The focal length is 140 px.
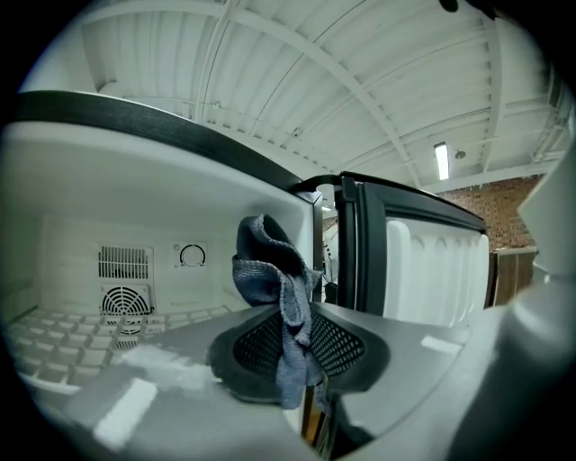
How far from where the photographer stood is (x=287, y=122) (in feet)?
5.246

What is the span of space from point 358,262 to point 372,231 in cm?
2.5

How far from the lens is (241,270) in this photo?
10.0 centimetres

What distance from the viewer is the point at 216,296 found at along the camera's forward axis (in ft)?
0.765

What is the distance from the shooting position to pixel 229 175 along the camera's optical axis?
0.073 metres

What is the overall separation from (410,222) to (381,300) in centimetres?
8.6

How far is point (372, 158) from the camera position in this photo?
2189mm

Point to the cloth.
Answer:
(274, 279)

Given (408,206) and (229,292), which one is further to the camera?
(229,292)

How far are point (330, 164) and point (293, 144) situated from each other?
91.5cm

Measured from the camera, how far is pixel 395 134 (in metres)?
1.414

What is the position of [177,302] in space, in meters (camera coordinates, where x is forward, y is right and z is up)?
(0.181, -0.204, -0.119)

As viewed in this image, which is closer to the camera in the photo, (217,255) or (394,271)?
(394,271)

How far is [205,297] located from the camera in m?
0.219

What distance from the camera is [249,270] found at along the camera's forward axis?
9.9 centimetres

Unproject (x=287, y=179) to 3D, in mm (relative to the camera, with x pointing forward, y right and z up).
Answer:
(108, -5, 45)

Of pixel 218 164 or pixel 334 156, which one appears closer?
pixel 218 164

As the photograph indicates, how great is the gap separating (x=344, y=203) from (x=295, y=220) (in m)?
0.046
